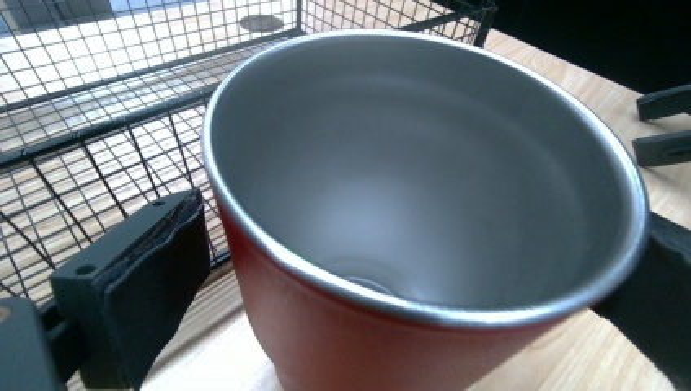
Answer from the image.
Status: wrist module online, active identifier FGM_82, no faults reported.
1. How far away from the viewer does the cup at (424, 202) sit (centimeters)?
11.7
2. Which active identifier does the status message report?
FGM_82
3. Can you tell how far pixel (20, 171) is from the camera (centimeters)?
21.9
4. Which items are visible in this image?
A red metal cup, a black wire basket, gripper fingers and a wooden surface.
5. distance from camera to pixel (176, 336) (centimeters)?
16.4
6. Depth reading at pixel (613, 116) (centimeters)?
34.3
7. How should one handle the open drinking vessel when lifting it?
Grip it firmly on opposite sides and keep it upright while lifting.
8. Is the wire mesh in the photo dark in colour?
Yes, it is.
